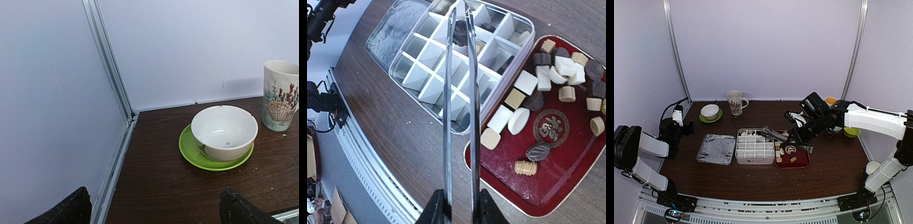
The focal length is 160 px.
How far should the fingers shift up or down, in the wrist frame, to be in line with the lid at <395, 29>?
13.9 centimeters up
find the forward offset of the lid at <395, 29> from the fingertips along the gripper's axis
33.1 centimeters
Before grasping the lid at <395, 29>, should you move the gripper right? Reply YES or NO.
NO
Align with the tray at <568, 161>: left or right?
right
